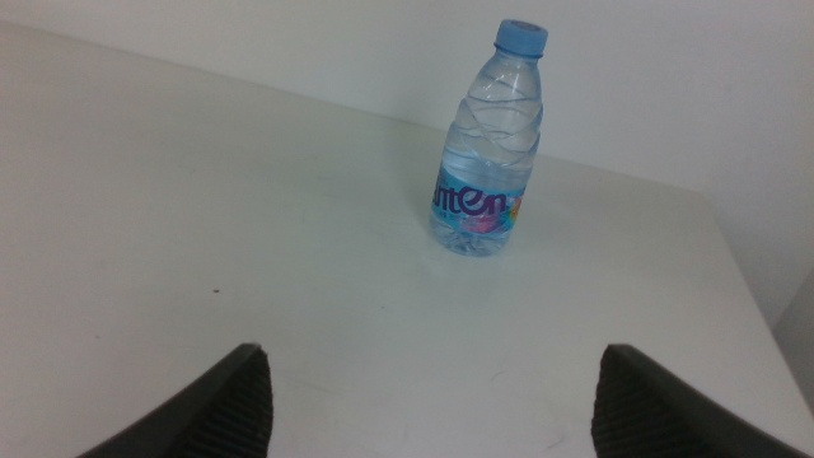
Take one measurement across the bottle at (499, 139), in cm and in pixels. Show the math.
Physical span ≈ 6.1 cm
Edges: (451, 127), (537, 149)
Span in the image = √((537 - 451)² + (149 - 127)²) = 89 px
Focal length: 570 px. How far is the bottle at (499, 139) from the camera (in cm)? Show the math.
Distance = focal length × physical span / span in the image = 570 × 6.1 / 89 = 39.1 cm
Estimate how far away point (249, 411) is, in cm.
10.3
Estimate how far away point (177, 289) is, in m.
0.35
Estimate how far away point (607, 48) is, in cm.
55.6
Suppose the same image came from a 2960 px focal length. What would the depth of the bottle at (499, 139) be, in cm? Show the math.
Distance = focal length × physical span / span in the image = 2960 × 6.1 / 89 = 202.9 cm
